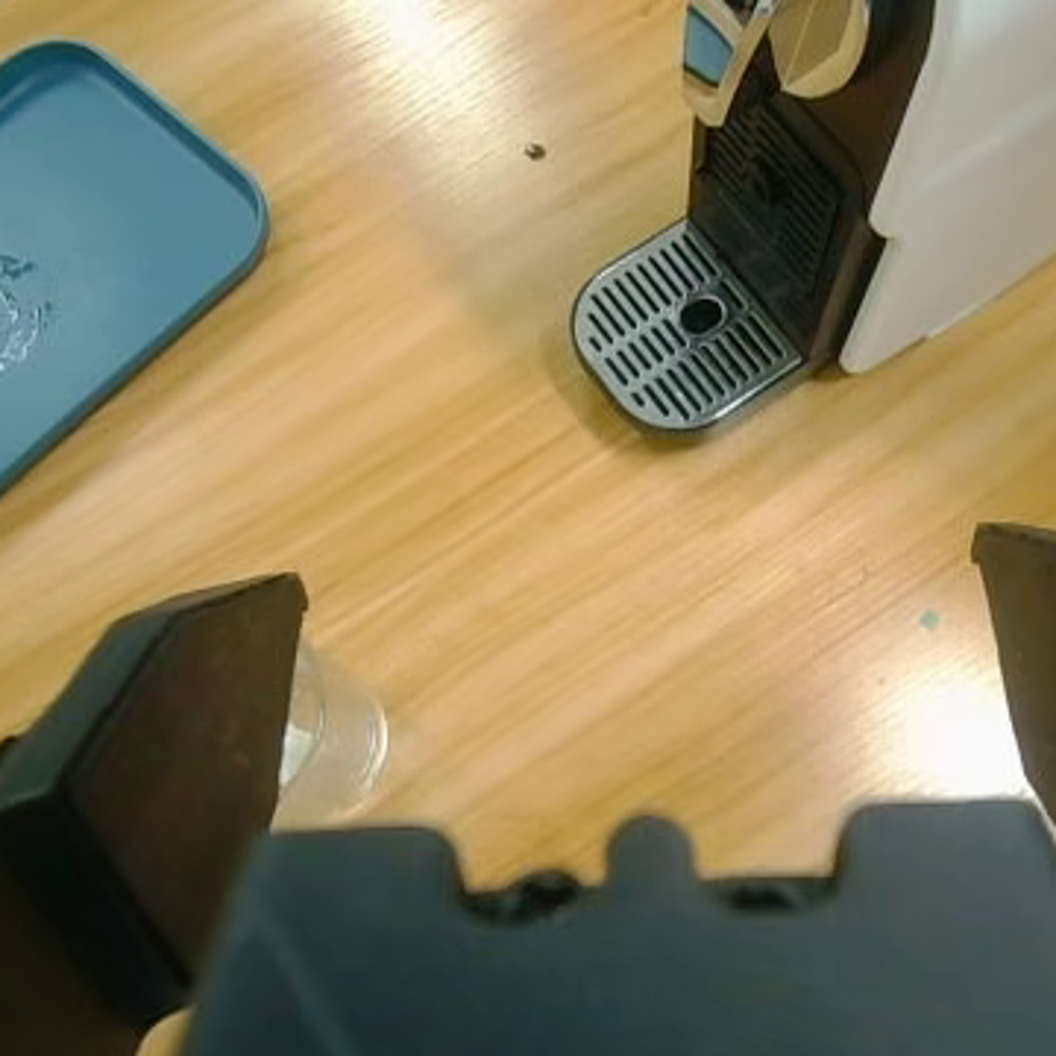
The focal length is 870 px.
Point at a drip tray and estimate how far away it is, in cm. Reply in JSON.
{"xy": [673, 332], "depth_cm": 36.0}
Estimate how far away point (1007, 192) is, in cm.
30.2
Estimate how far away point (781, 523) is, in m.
0.37
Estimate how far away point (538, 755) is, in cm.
34.4
